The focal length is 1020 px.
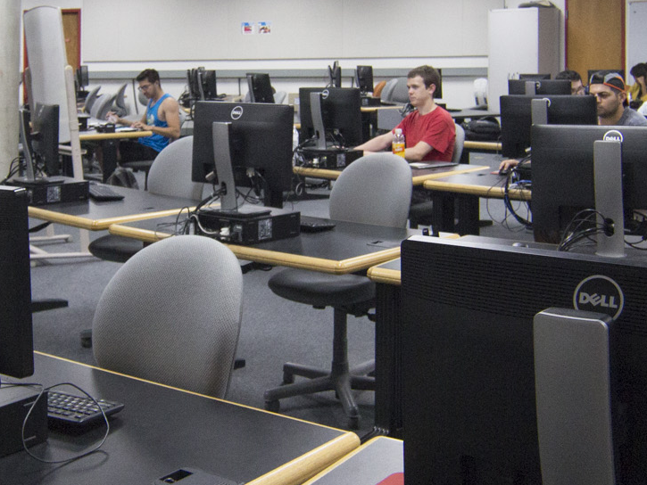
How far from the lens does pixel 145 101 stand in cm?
950

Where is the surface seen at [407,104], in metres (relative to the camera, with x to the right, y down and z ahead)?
(0.96, -1.61, 12.07)

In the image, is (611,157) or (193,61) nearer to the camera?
(611,157)

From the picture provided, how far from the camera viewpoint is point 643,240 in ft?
10.9

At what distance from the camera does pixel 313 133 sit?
8316mm

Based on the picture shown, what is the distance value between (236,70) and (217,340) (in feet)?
40.7

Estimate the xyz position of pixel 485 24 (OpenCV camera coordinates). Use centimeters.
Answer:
(203, -277, 1320)

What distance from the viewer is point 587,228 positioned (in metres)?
3.07

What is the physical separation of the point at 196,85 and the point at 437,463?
30.2 ft

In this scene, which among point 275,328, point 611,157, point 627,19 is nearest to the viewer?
point 611,157

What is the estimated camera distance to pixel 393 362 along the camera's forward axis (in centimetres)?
322

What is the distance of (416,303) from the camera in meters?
1.21

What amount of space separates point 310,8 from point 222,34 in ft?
4.26

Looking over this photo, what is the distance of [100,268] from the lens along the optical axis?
6.68 m

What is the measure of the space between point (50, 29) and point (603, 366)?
18.7ft

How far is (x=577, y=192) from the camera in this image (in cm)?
308

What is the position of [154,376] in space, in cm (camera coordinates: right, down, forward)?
(-38, 30, 226)

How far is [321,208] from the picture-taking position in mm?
6873

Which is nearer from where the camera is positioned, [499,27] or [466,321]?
[466,321]

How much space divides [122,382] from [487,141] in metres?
6.71

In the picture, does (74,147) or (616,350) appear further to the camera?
(74,147)

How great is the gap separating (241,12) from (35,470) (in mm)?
12996

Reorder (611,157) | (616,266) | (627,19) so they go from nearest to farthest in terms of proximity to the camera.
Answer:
(616,266) < (611,157) < (627,19)
